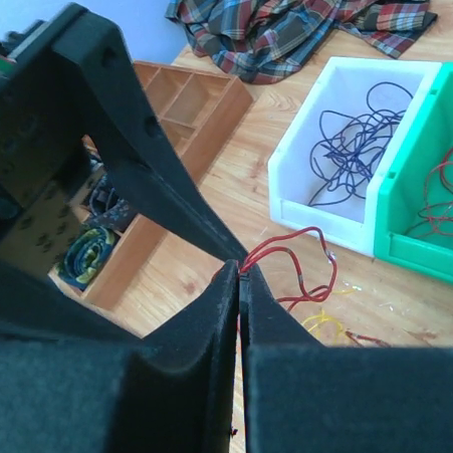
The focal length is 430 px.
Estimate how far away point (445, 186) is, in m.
0.41
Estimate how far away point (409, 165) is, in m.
0.36
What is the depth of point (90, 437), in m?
0.03
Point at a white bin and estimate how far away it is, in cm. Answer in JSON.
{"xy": [345, 221], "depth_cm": 39.7}
